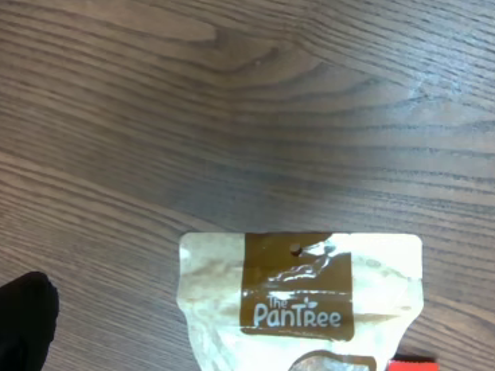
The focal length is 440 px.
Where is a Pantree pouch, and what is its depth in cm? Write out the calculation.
Location: (300, 301)
Endpoints: (182, 309), (421, 309)
Size in pixels = 421 − 182 = 239 px
True size ≈ 15.2 cm
Depth = focal length × true size / size in pixels = 440 × 15.2 / 239 = 28.0 cm
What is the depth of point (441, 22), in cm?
25.4
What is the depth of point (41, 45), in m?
0.281
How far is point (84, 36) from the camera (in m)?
0.278
